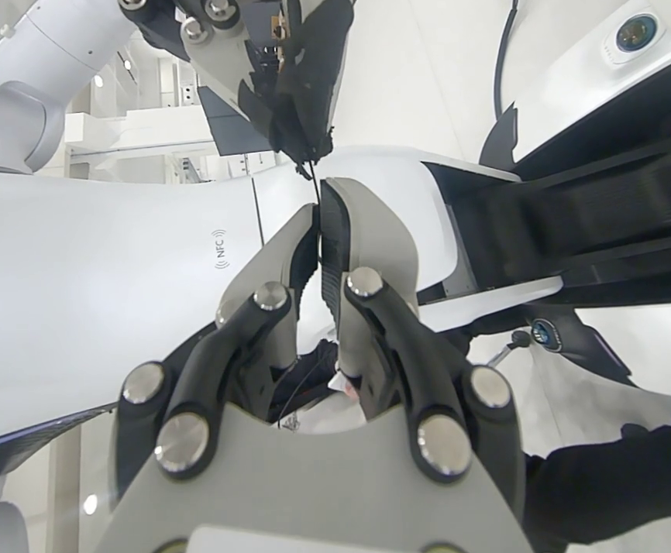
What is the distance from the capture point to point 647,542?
1153 millimetres

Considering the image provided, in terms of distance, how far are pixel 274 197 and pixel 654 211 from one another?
586 millimetres

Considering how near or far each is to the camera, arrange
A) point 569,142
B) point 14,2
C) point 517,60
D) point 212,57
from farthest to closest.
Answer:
point 14,2 > point 517,60 > point 569,142 > point 212,57

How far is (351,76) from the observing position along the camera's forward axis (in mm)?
2537

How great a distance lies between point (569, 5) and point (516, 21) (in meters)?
0.194

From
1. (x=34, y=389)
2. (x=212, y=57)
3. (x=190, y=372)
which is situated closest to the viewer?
(x=190, y=372)

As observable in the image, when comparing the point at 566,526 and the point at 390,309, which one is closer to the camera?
the point at 390,309

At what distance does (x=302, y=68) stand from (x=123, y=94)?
256.90 inches

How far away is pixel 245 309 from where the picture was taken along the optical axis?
3.23 inches

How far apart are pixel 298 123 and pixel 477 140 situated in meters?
1.469

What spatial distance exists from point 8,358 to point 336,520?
0.344 m

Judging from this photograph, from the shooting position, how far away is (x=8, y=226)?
288 millimetres

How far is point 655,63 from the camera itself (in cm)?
44.1

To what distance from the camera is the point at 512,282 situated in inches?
24.96

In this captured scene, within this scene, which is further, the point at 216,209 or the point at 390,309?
the point at 216,209

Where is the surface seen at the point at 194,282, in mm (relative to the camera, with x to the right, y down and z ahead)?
(-131, 2, 321)

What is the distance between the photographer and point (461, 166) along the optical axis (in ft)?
1.700

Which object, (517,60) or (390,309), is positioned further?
(517,60)

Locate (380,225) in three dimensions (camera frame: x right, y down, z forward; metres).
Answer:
(0.011, -0.013, 0.084)

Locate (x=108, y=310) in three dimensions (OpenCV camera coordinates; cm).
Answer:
(-20.2, 2.6, 30.9)

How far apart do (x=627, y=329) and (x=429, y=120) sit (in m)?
1.340

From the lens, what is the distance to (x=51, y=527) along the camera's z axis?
387.6 cm

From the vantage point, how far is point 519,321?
2.781ft
